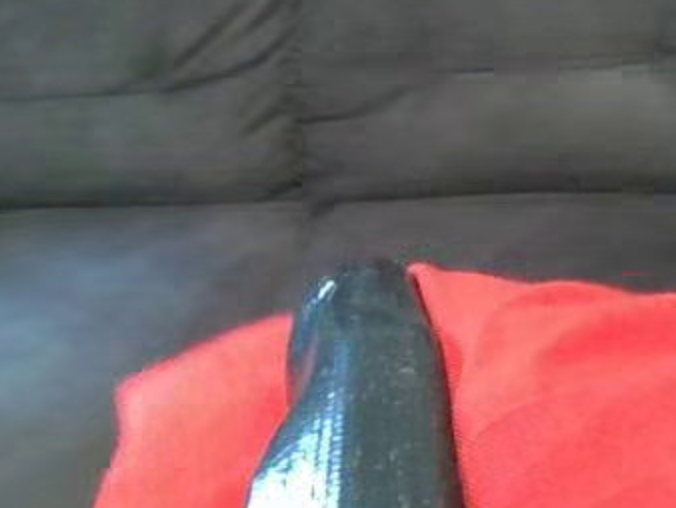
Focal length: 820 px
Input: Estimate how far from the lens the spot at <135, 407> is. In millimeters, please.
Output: 97 millimeters or so.
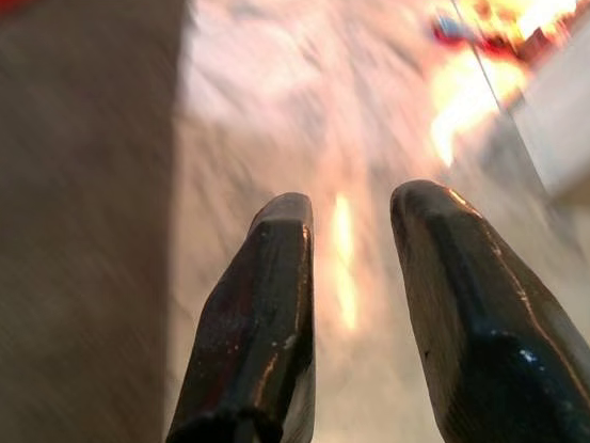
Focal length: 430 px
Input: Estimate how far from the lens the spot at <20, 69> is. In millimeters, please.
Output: 277 millimeters or so.
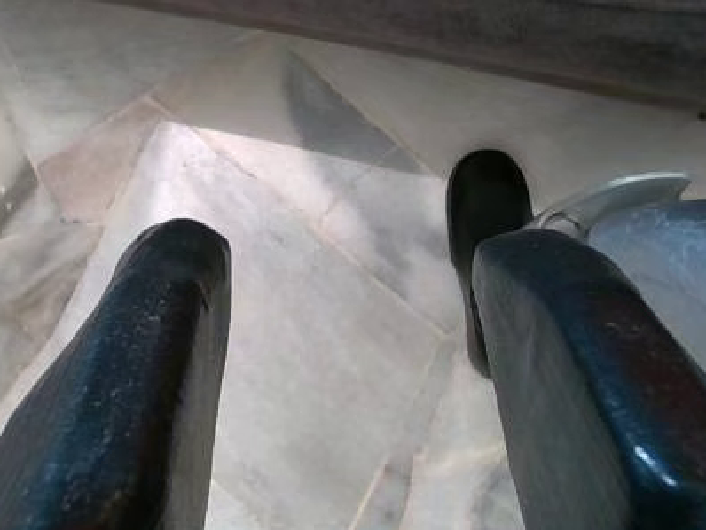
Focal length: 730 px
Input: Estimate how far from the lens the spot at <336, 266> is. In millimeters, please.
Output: 644 millimeters or so.
